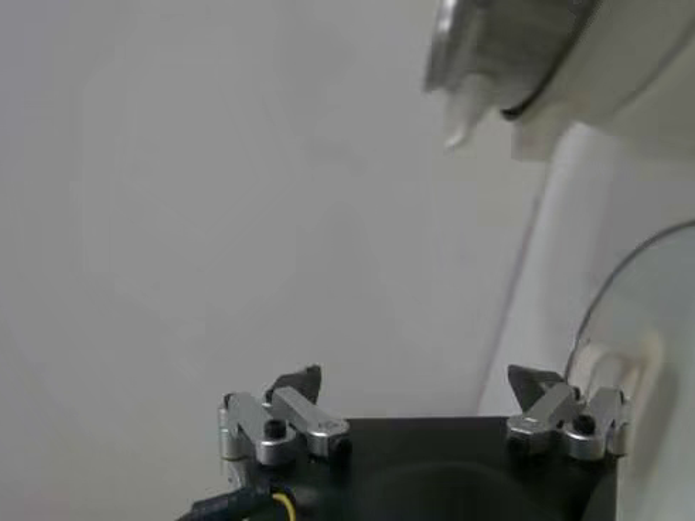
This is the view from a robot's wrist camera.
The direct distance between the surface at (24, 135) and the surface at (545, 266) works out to 75.6 cm.
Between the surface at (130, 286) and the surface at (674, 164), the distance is 72.1 cm.
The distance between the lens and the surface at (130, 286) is 74.1 cm.
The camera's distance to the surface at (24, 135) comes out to 71.4 cm.
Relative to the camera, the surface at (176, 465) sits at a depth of 78.6 cm.
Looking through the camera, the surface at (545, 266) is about 57.7 cm away.
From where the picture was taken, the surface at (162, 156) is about 70.1 cm away.
